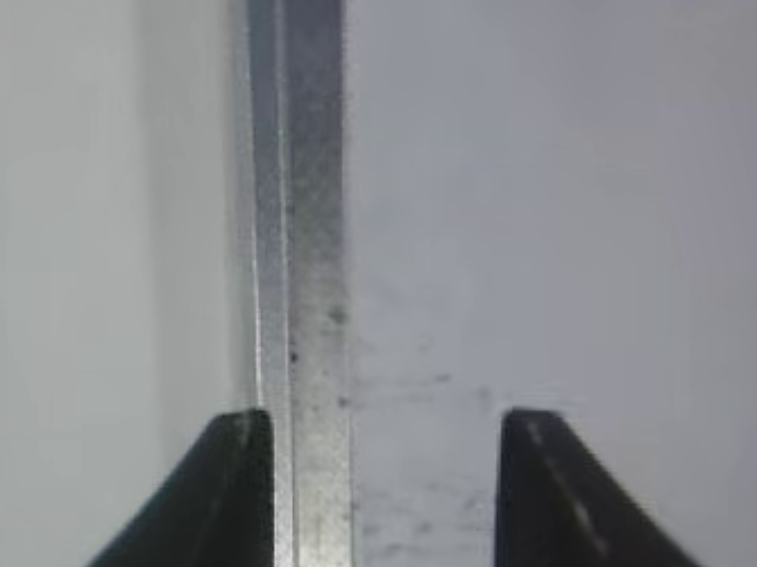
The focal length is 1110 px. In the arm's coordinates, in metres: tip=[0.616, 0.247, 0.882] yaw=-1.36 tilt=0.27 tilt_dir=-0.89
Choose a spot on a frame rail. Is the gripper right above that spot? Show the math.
Frame rail: at (293, 146)
Spot straight below the gripper: (277, 293)
Error right in the image ≈ 0.003 m
Error up in the image ≈ 0.026 m
Image right, in the arm's axes = (cos(yaw), sin(yaw)) = (cos(-1.36), sin(-1.36)) = (0.209, -0.978)
Image up, in the arm's axes = (-sin(yaw), cos(yaw)) = (0.978, 0.209)
Move = error right · image right + error up · image up = 0.003 · (0.209, -0.978) + 0.026 · (0.978, 0.209) = (0.026, 0.002) m
Target = tip + move = (0.616, 0.247) + (0.026, 0.002) = (0.642, 0.249) m
Distance to move = √(0.026² + 0.002²) = 0.026 m
Lined up (within 0.02 m)? 0.026 ≥ 0.02, so no
